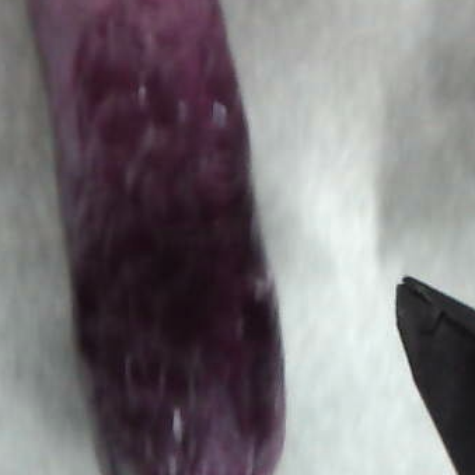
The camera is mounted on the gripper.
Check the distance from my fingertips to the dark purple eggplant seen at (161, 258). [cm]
2.3 cm

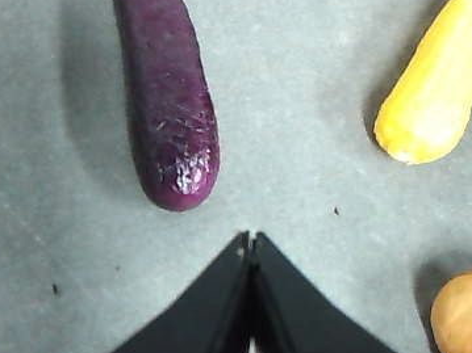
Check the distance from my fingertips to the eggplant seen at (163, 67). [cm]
16.8 cm

